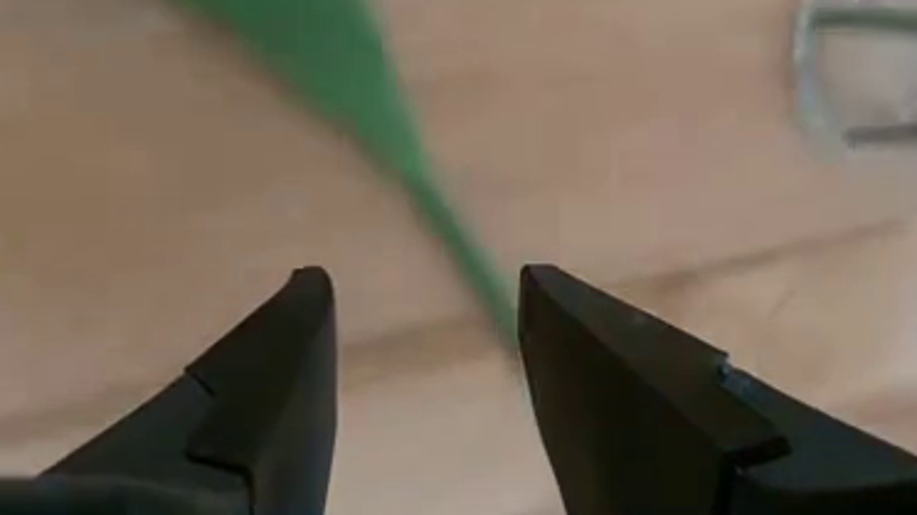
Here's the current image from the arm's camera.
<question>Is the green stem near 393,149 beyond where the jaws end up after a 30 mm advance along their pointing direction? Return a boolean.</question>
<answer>True</answer>
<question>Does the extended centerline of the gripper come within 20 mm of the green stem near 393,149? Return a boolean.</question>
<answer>True</answer>
